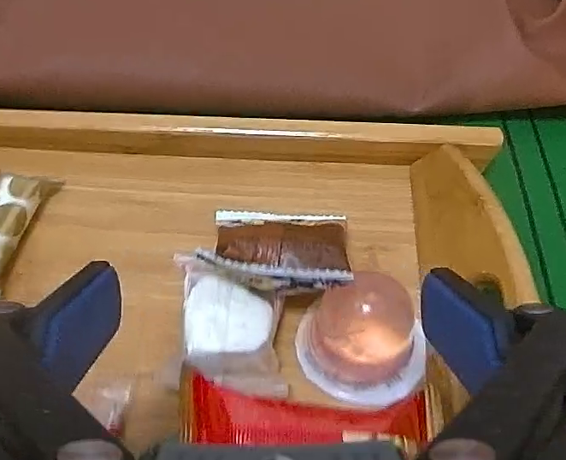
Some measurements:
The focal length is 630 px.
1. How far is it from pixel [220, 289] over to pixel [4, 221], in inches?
4.0 inches
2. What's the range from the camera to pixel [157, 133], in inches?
11.3 inches
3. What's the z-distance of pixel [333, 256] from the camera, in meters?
0.216 meters
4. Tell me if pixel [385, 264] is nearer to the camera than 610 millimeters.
Yes
